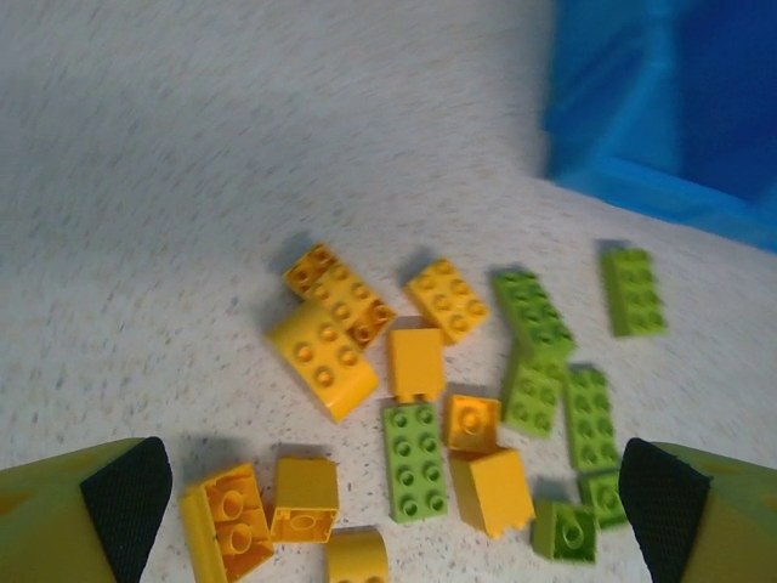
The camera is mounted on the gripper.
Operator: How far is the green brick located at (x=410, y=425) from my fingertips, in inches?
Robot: Roughly 7.4 in.
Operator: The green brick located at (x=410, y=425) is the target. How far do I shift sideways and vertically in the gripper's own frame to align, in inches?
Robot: Right by 0.4 in; down by 4.8 in.
